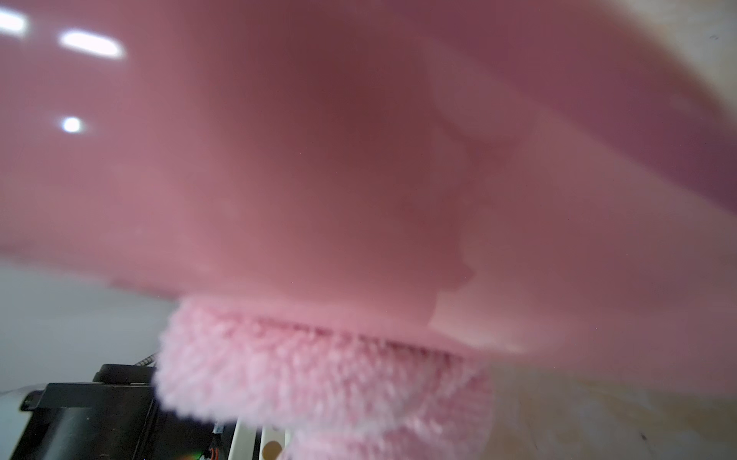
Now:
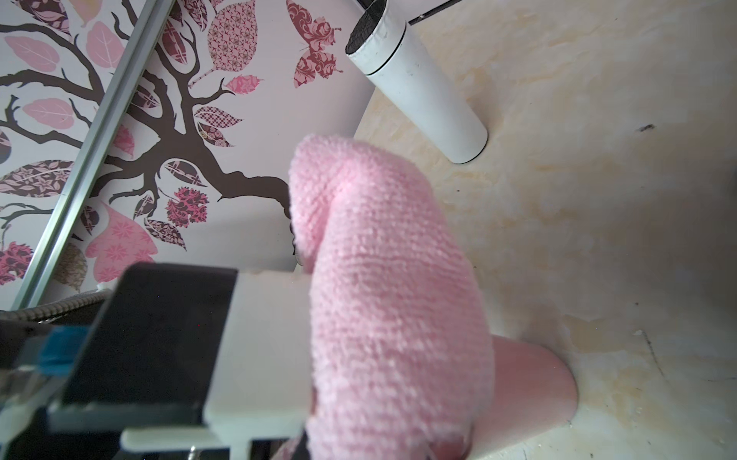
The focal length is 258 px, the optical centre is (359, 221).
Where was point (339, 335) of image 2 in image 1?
moved
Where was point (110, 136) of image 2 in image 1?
out of view
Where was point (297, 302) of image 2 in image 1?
moved
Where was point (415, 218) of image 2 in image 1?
moved
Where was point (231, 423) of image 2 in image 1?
moved
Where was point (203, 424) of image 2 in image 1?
moved
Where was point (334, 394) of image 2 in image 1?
moved
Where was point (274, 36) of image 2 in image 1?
out of view
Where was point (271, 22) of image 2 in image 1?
out of view
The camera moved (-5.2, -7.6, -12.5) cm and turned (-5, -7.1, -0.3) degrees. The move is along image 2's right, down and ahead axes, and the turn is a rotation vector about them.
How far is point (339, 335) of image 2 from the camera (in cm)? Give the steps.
Same point in image 1: it moved, so can't triangulate
Depth by eye: about 5.0 cm
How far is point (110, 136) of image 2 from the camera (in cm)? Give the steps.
Same point in image 1: out of view, so can't triangulate
Depth by eye: about 45.3 cm
